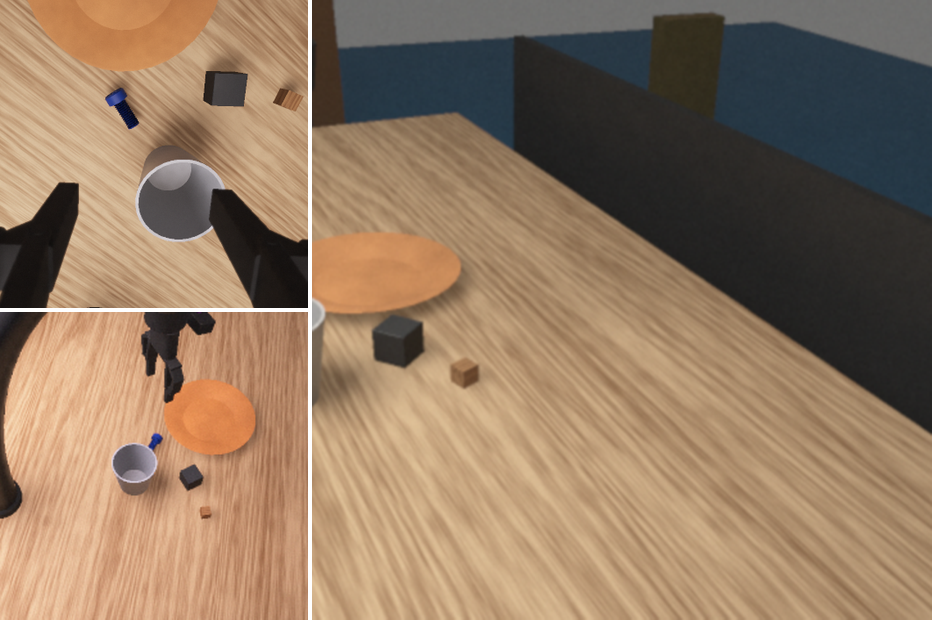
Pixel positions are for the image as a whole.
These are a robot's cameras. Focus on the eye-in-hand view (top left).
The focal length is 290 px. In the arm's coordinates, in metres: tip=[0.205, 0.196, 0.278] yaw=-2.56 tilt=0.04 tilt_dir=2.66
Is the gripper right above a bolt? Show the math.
Bolt: at (122, 107)
Spot straight below the gripper: (131, 108)
Offset right in the picture ≈ -0.012 m
Offset up in the picture ≈ 0.004 m
Picture right, in the arm's axes = (cos(yaw), sin(yaw)) = (cos(-2.56), sin(-2.56)) = (-0.836, -0.549)
Picture up, in the arm's axes = (-sin(yaw), cos(yaw)) = (0.549, -0.836)
Move = offset right × picture right + offset up × picture up = -0.012 × (-0.836, -0.549) + 0.004 × (0.549, -0.836) = (0.012, 0.003) m
Goal = tip + move = (0.205, 0.196) + (0.012, 0.003) = (0.217, 0.199) m
Distance to move = √(0.012² + 0.003²) = 0.012 m
Lined up (within 0.02 m)? 0.012 < 0.02, so yes
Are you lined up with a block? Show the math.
Block: at (288, 99)
Spot straight below the gripper: (131, 108)
Offset right in the picture ≈ 0.180 m
Offset up in the picture ≈ 0.021 m
Picture right, in the arm's axes = (cos(yaw), sin(yaw)) = (cos(-2.56), sin(-2.56)) = (-0.836, -0.549)
Picture up, in the arm's axes = (-sin(yaw), cos(yaw)) = (0.549, -0.836)
Move = offset right × picture right + offset up × picture up = 0.180 × (-0.836, -0.549) + 0.021 × (0.549, -0.836) = (-0.139, -0.116) m
Goal = tip + move = (0.205, 0.196) + (-0.139, -0.116) = (0.066, 0.080) m
Distance to move = √((-0.139)² + (-0.116)²) = 0.181 m
Lined up (within 0.02 m)? 0.181 ≥ 0.02, so no
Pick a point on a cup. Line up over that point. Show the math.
Cup: at (175, 195)
Spot straight below the gripper: (131, 108)
Offset right in the picture ≈ 0.060 m
Offset up in the picture ≈ -0.107 m
Picture right, in the arm's axes = (cos(yaw), sin(yaw)) = (cos(-2.56), sin(-2.56)) = (-0.836, -0.549)
Picture up, in the arm's axes = (-sin(yaw), cos(yaw)) = (0.549, -0.836)
Move = offset right × picture right + offset up × picture up = 0.060 × (-0.836, -0.549) + (-0.107) × (0.549, -0.836) = (-0.109, 0.057) m
Goal = tip + move = (0.205, 0.196) + (-0.109, 0.057) = (0.096, 0.253) m
Distance to move = √((-0.109)² + 0.057²) = 0.123 m
Already lined up (within 0.02 m)? 0.123 ≥ 0.02, so no
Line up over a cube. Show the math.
Cube: at (225, 88)
Spot straight below the gripper: (131, 108)
Offset right in the picture ≈ 0.099 m
Offset up in the picture ≈ 0.033 m
Picture right, in the arm's axes = (cos(yaw), sin(yaw)) = (cos(-2.56), sin(-2.56)) = (-0.836, -0.549)
Picture up, in the arm's axes = (-sin(yaw), cos(yaw)) = (0.549, -0.836)
Move = offset right × picture right + offset up × picture up = 0.099 × (-0.836, -0.549) + 0.033 × (0.549, -0.836) = (-0.065, -0.082) m
Goal = tip + move = (0.205, 0.196) + (-0.065, -0.082) = (0.140, 0.114) m
Distance to move = √((-0.065)² + (-0.082)²) = 0.105 m
Already lined up (within 0.02 m)? 0.105 ≥ 0.02, so no
